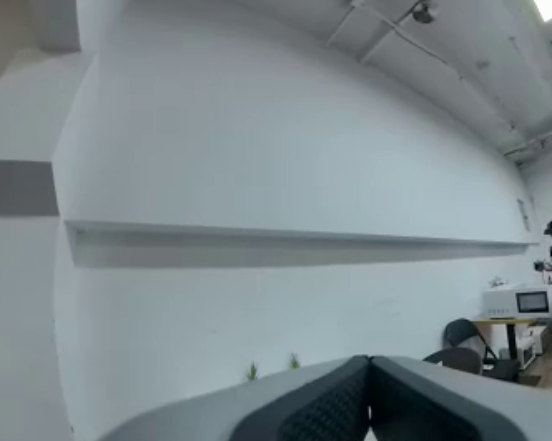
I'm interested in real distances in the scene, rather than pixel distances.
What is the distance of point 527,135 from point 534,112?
0.58 metres

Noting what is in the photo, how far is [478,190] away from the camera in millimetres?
2215

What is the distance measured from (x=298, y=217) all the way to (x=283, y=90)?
83.3cm

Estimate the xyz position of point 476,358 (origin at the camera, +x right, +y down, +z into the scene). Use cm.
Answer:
(116.4, 87.5, 106.5)

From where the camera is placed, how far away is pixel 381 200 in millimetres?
1555

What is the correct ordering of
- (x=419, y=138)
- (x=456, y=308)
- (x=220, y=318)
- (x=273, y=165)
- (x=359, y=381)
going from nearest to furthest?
(x=359, y=381) < (x=220, y=318) < (x=273, y=165) < (x=456, y=308) < (x=419, y=138)

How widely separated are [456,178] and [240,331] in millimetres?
2376

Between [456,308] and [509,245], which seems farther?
[509,245]

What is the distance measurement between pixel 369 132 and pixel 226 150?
1.07 meters

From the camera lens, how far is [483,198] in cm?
220.8

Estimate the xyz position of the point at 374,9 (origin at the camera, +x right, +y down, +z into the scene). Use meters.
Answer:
(0.585, -1.577, 1.453)

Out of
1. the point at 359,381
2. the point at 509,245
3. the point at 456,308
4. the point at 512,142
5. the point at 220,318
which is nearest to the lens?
the point at 359,381

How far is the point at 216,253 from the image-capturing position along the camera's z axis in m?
1.27

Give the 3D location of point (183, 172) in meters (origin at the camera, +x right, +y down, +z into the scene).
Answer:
(-0.417, -0.213, 1.170)

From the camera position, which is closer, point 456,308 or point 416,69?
point 456,308

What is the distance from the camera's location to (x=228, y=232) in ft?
4.09

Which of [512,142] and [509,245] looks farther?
[512,142]

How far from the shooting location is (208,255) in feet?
4.13

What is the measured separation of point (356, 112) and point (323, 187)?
30.37 inches

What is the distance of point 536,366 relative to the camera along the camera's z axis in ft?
4.72

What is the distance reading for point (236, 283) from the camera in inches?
49.50

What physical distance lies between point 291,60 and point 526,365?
367.3 cm

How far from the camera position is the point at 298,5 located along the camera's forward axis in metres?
1.63
